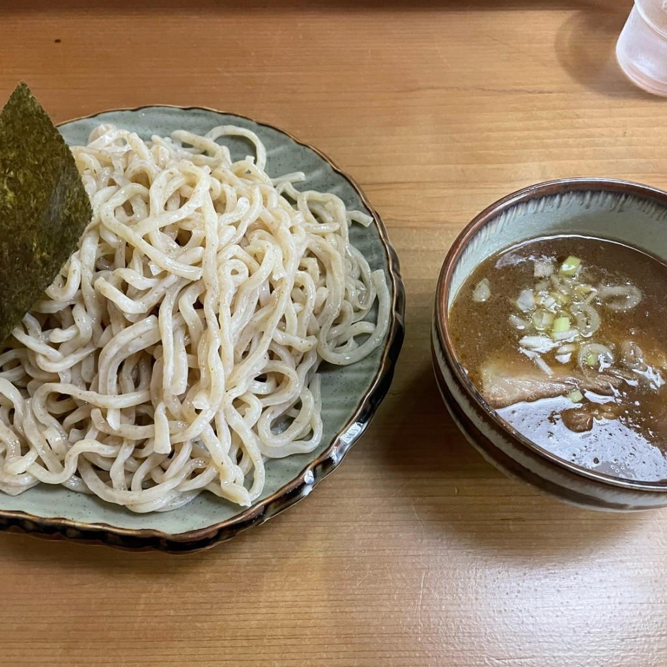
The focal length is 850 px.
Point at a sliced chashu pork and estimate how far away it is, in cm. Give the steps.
Location: (536, 382)
Opposite edges: (481, 381), (620, 382)
Apparent size = sqrt((620 - 481)**2 + (382 - 381)**2) = 139 px
True size ~ 6.3 cm
Distance from the camera = focal length * true size / apparent size = 850 * 6.3 / 139 = 38.5 cm
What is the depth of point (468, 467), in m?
0.43
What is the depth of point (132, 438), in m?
0.41
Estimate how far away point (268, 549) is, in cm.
40.6
